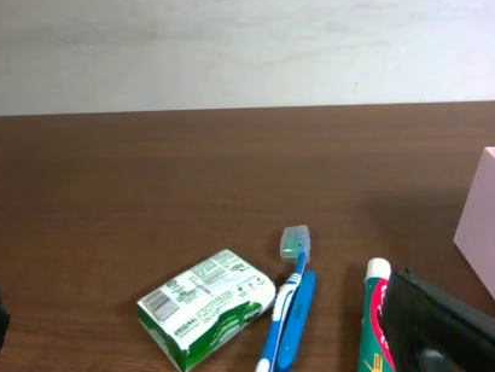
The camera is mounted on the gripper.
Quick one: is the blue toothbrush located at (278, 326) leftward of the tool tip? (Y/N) N.
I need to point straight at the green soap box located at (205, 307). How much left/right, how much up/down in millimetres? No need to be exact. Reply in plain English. Approximately 6 millimeters right and 131 millimeters down.
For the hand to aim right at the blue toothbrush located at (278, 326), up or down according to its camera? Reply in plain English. The answer is down.
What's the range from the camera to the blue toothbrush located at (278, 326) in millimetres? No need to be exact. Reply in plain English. Roughly 257 millimeters from the viewpoint.
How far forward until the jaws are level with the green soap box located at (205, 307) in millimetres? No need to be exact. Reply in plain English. Looks like 117 millimeters.
